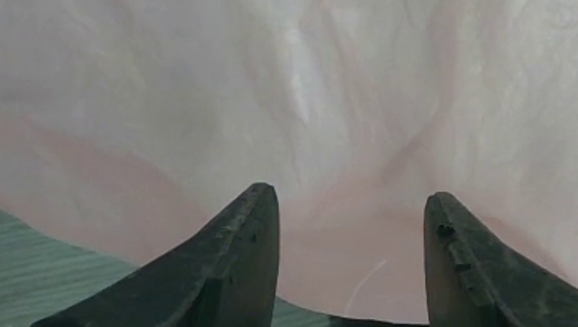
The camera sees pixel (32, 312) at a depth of 10.5 in.
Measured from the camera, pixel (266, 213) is 5.3 in away.
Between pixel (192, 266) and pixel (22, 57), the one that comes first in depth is pixel (192, 266).
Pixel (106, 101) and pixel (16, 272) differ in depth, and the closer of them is pixel (106, 101).
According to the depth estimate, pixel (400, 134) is 11.0 in from the camera.
